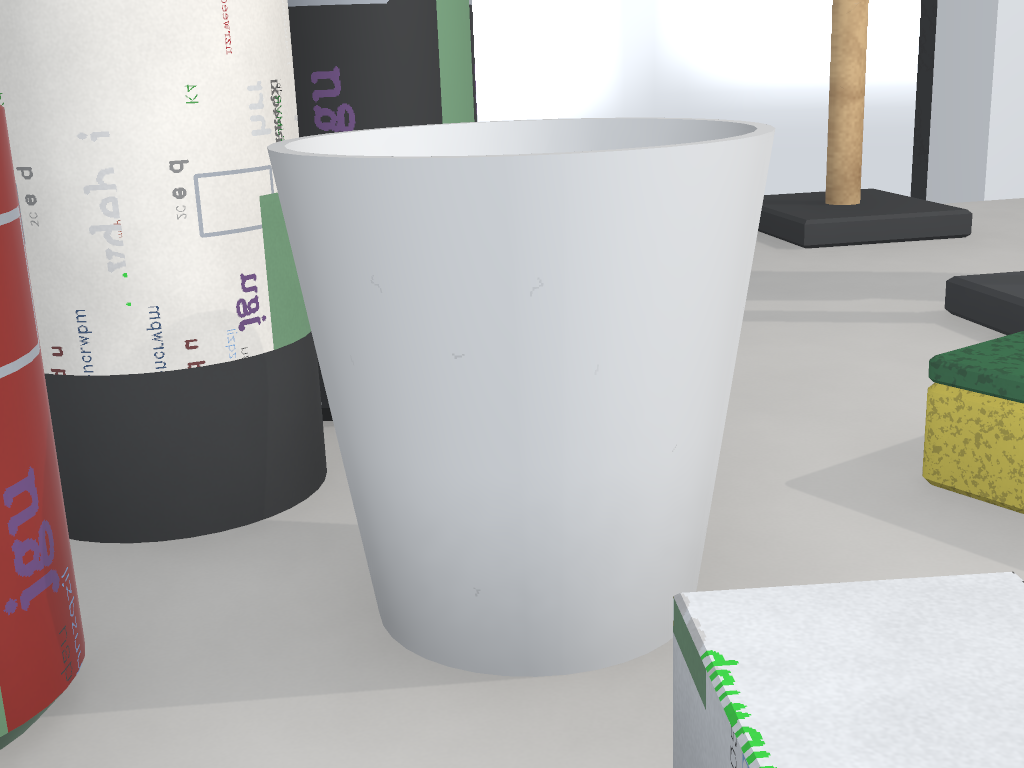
Operator: I need to know which of the cup at (528,368) and the point at (399,153) is farther from the camera.
Robot: the point at (399,153)
Operator: I need to know which of the point at (105,384) and the point at (419,115) is farther from the camera.
Robot: the point at (419,115)
Operator: I need to know which of the point at (158,450) and the point at (306,122) is farther from the camera.
Robot: the point at (306,122)
Operator: I need to know which of the point at (761,633) and the point at (485,264) is farther from the camera.
Robot: the point at (485,264)
